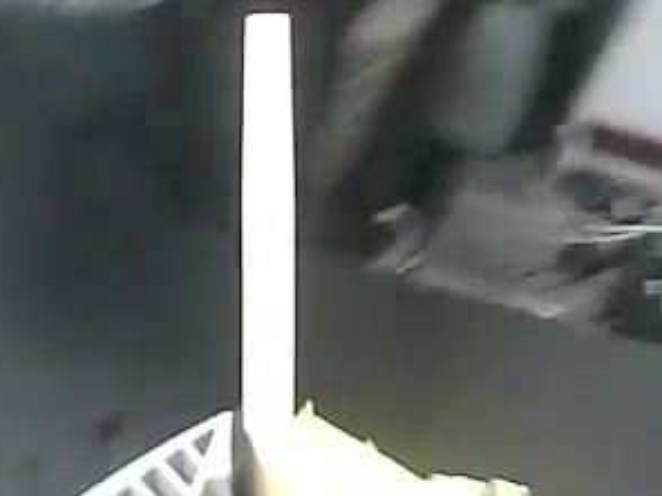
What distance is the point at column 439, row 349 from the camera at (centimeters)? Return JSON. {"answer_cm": 57.7}
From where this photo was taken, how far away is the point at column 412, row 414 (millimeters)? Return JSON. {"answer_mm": 540}
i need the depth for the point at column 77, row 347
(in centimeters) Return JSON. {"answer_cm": 52.4}
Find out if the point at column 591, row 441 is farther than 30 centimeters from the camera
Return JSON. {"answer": true}
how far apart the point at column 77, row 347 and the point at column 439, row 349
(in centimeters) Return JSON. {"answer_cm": 20.1}
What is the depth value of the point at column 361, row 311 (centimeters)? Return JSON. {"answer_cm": 58.4}
